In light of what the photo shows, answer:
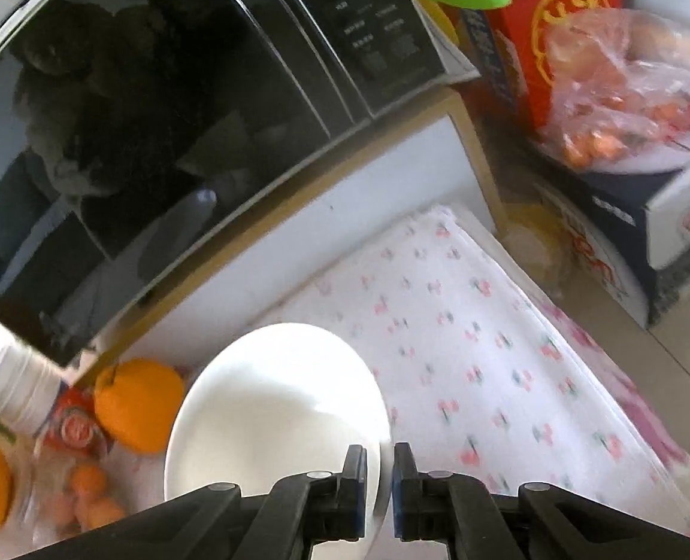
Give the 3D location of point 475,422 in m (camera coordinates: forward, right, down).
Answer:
(0.271, 0.084, 0.091)

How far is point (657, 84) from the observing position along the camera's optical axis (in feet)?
1.158

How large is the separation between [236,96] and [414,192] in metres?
0.210

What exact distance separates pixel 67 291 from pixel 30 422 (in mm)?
154

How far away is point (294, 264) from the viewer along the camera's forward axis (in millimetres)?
451

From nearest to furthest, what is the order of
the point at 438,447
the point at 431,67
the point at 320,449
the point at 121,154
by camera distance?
the point at 320,449 < the point at 438,447 < the point at 121,154 < the point at 431,67

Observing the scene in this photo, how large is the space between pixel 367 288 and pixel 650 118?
0.373m

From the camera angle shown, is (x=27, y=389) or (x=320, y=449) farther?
(x=27, y=389)

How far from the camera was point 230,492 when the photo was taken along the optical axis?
0.082 m

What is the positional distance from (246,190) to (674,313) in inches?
23.43

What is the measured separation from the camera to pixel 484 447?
0.843ft

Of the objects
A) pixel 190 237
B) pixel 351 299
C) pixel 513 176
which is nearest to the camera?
pixel 190 237

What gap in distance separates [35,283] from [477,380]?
0.368 metres

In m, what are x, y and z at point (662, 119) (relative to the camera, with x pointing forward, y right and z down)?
(0.389, 0.347, -0.198)

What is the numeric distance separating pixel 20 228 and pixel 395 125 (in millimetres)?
343

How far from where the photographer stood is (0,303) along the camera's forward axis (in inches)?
12.36

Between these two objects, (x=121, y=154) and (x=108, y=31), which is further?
(x=121, y=154)

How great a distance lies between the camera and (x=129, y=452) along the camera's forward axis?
421mm

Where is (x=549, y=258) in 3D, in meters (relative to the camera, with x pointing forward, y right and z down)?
(0.608, 0.297, -0.039)

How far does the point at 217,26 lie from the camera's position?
0.271 meters

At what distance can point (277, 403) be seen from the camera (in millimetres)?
175

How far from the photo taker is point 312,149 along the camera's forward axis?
13.65 inches

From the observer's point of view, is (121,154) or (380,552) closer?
(380,552)
